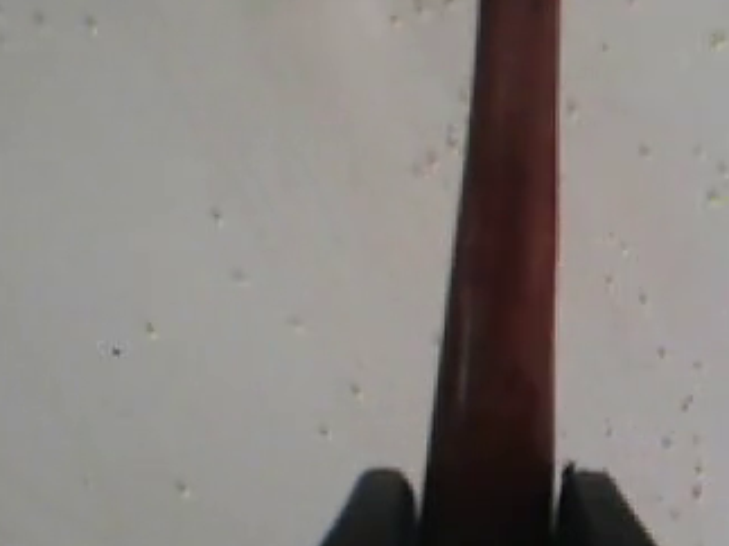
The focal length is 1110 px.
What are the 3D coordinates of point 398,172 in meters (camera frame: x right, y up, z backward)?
(0.007, 0.022, -0.241)

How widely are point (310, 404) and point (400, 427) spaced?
0.022 meters

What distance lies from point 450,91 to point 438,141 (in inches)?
0.44

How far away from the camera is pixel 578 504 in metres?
0.106

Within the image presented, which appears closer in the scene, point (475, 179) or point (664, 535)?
point (475, 179)

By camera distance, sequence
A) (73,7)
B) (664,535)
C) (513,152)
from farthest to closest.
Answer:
(664,535) > (73,7) > (513,152)

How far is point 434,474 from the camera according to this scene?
108 millimetres

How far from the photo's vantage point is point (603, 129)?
239mm

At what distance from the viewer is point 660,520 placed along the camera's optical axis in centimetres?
27.7

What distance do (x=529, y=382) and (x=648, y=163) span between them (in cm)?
14.7

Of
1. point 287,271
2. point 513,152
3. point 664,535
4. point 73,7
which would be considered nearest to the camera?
point 513,152

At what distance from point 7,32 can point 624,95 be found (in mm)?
126

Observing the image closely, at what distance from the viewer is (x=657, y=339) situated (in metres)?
0.259

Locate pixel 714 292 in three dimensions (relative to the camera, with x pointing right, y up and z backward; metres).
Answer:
(0.082, -0.005, -0.255)

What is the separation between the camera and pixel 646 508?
0.276 metres

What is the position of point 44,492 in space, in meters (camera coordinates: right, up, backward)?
(-0.072, -0.050, -0.265)

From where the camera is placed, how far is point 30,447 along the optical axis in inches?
10.26

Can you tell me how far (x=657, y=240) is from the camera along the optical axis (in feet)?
0.819

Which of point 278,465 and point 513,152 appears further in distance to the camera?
point 278,465

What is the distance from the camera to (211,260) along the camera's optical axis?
0.247 m
